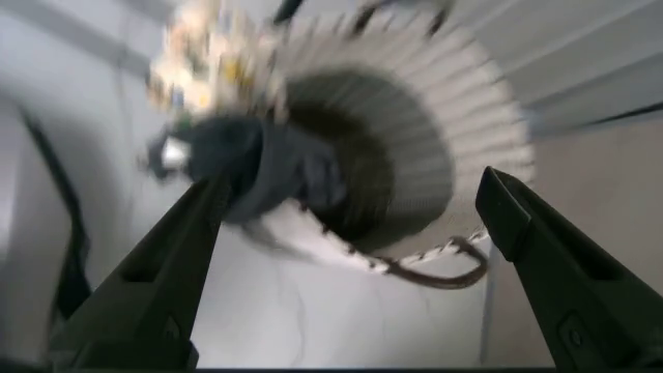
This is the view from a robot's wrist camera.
Pick the farther one: the spot at <503, 149> or the spot at <640, 146>.
spot at <640, 146>
From where this photo was taken, how far away is the spot at <472, 175>? (in cm) Leave out the unit.
62.8
Estimate the camera's range to the spot at <502, 312>. (in cm) Leave out the unit.
101.5
depth from camera for the spot at <40, 118>
(in cm) Leave out the unit.
60.7
Which is further into the scene, the spot at <607, 60> or the spot at <646, 209>?
spot at <607, 60>
